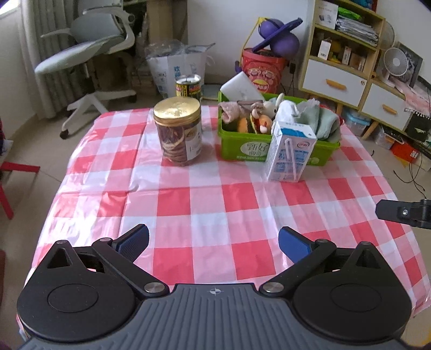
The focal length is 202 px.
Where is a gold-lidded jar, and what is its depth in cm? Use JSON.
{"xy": [179, 134], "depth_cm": 32.6}
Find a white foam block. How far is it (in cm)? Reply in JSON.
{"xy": [241, 88], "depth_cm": 43.1}
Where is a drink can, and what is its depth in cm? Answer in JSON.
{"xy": [188, 86], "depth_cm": 35.6}
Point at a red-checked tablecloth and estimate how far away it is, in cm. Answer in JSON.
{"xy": [215, 205], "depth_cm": 32.2}
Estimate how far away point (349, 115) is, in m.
0.989
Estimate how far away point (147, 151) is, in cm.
40.4
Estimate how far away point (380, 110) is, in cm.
82.6
